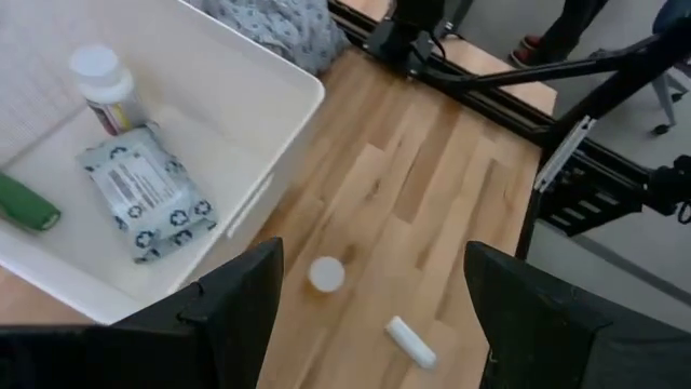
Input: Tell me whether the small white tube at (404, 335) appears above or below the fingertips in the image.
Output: below
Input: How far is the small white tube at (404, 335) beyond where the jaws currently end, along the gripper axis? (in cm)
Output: 29.3 cm
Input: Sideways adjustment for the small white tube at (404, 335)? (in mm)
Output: 67 mm right
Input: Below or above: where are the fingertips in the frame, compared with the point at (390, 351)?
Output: above
